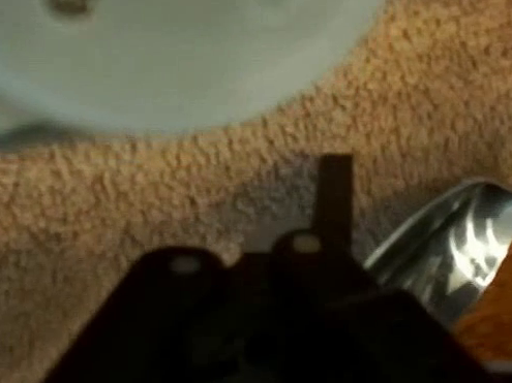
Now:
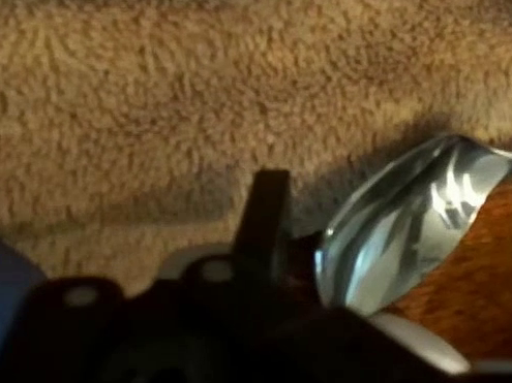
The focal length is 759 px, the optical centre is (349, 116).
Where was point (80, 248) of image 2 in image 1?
[17, 374]
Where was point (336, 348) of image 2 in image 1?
on the gripper
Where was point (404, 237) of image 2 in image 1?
hidden
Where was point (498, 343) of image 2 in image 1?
out of view
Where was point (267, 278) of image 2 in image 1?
on the gripper
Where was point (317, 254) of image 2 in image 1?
hidden
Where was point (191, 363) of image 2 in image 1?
on the gripper
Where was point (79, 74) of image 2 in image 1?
out of view
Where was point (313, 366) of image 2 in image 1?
on the gripper
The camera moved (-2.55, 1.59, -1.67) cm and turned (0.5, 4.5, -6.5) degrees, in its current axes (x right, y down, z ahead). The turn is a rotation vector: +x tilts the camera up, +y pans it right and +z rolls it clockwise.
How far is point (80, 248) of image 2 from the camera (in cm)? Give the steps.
In image 1: (17, 374)
Lens distortion: small
Corrected for the turn = (17, 374) rotated by (-0.5, -4.5, 6.5) degrees = (-87, 348)
Parallax in x = -87 - 80 = -167 px
Pixels from centre = -87 - 349 = -436 px
Depth = (focal length * move right - pixels from centre * move ahead) / parallax = (759 * (-2.55) - (-436) * (-1.67)) / (-167) = (-1935.45 - 728.12) / (-167) = -2663.57 / (-167) = 15.9 cm
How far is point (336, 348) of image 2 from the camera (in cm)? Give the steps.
In image 1: it moves with the camera, so can't triangulate
Depth: about 9.1 cm
